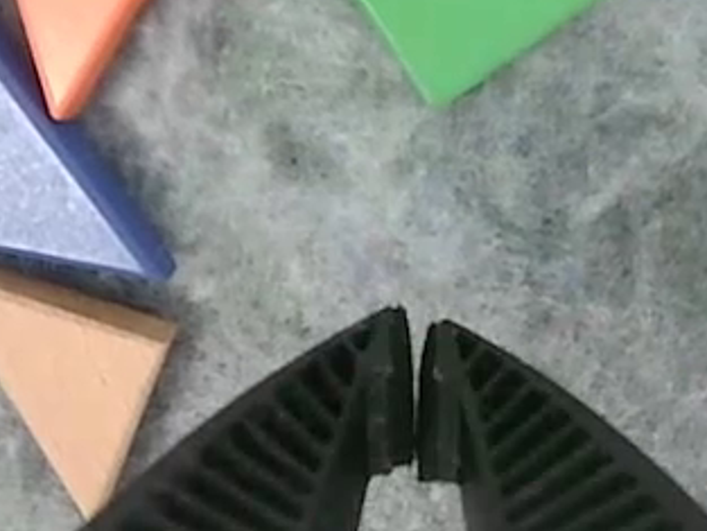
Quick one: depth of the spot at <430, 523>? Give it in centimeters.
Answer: The camera sees the spot at <430, 523> at a depth of 17.1 cm.
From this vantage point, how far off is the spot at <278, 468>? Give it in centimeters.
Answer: The depth of the spot at <278, 468> is 10.3 cm.
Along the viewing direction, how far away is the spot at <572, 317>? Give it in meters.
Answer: The distance from the camera to the spot at <572, 317> is 0.160 m.
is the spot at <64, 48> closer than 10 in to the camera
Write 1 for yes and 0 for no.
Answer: 1
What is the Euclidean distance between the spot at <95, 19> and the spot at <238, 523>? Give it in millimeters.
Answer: The estimated distance from the spot at <238, 523> to the spot at <95, 19> is 78 mm.
